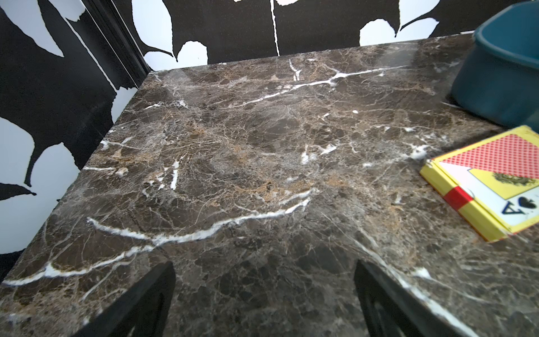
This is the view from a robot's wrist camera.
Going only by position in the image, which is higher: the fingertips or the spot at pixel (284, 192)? the spot at pixel (284, 192)
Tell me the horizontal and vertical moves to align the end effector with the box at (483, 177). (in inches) right: 6.8; up: 0.4
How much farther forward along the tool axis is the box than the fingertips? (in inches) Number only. 2.6
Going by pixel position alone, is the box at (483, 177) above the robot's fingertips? yes
